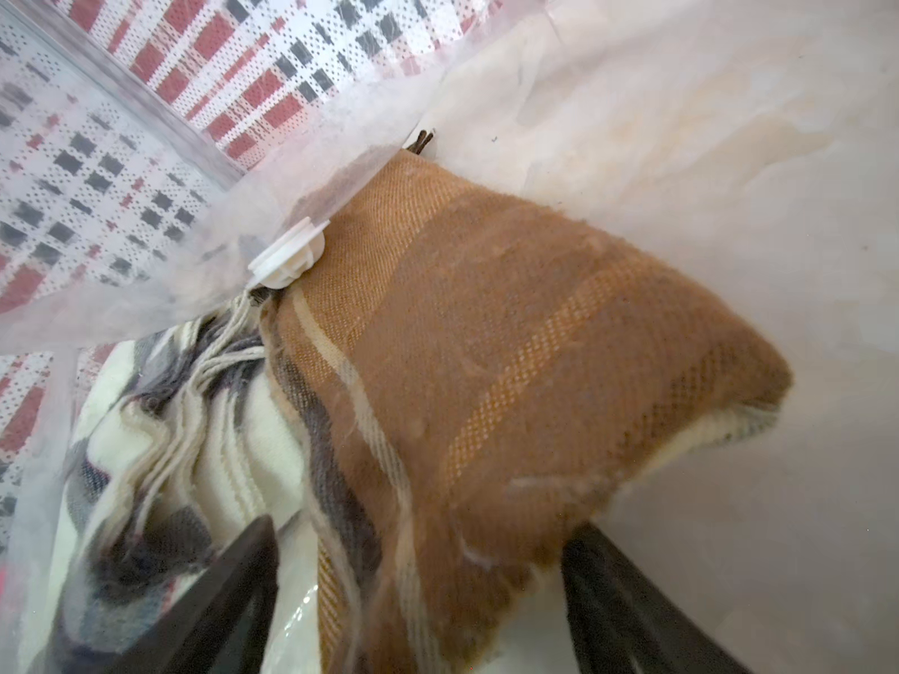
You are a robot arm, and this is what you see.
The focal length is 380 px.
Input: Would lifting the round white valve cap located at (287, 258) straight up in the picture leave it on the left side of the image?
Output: yes
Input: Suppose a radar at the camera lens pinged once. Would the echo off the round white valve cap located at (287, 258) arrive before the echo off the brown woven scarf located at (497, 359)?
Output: no
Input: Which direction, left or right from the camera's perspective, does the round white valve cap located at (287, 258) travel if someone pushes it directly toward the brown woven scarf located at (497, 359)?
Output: right
